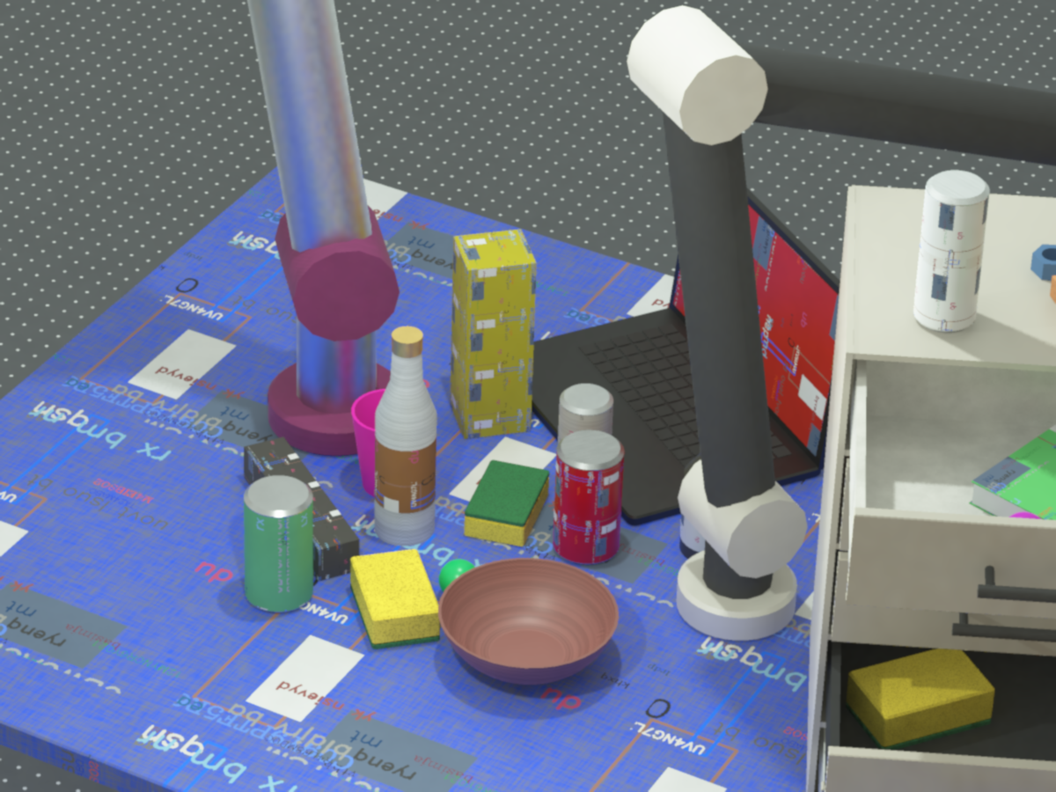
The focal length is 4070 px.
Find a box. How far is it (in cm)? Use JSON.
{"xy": [492, 333], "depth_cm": 411.5}
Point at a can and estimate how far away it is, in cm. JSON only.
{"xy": [588, 497], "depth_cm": 395.9}
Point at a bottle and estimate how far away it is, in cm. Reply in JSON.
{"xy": [406, 448], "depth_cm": 396.1}
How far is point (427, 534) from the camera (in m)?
4.033
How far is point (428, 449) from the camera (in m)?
3.973
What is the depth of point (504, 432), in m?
4.188
